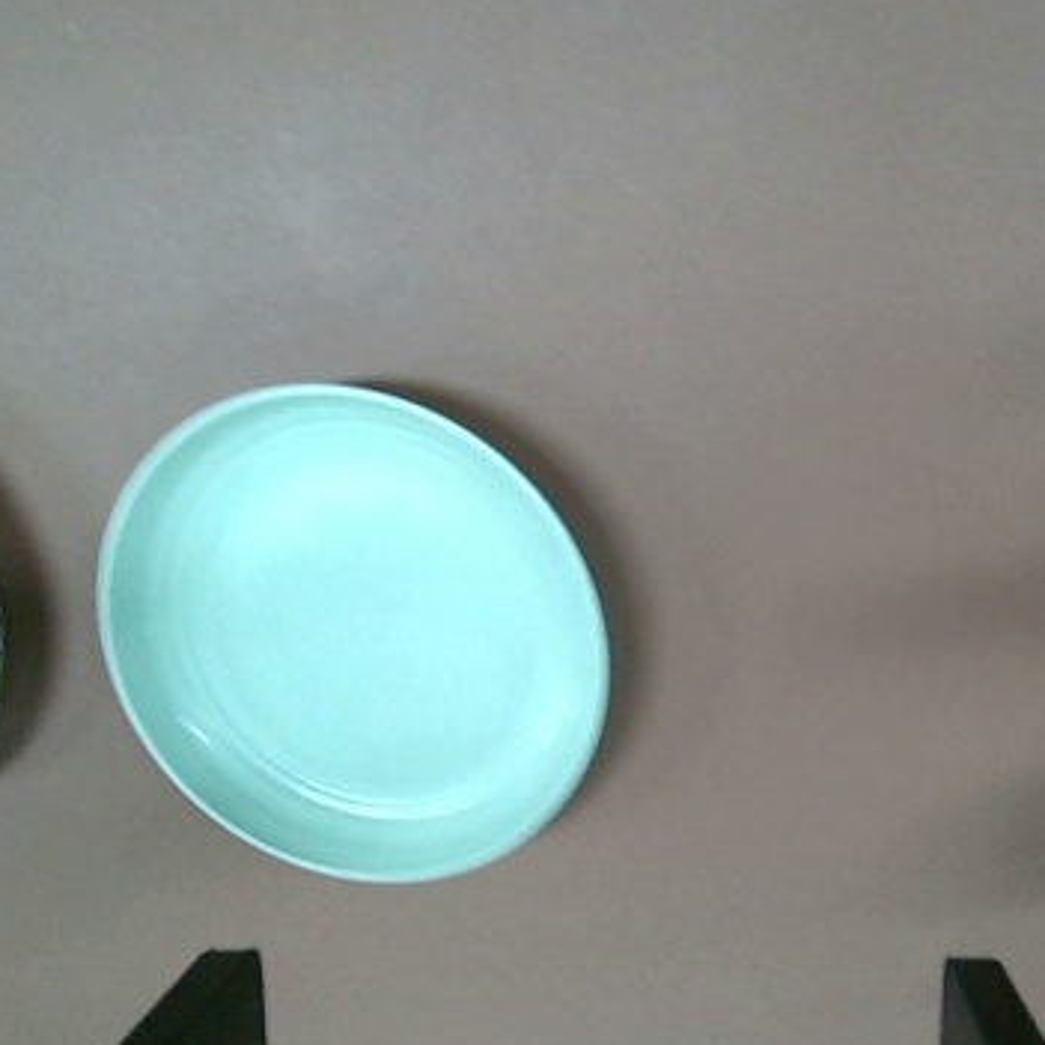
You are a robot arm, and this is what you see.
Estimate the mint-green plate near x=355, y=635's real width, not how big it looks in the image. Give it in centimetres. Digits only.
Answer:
20.0
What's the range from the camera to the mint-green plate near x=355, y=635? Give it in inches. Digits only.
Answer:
17.9
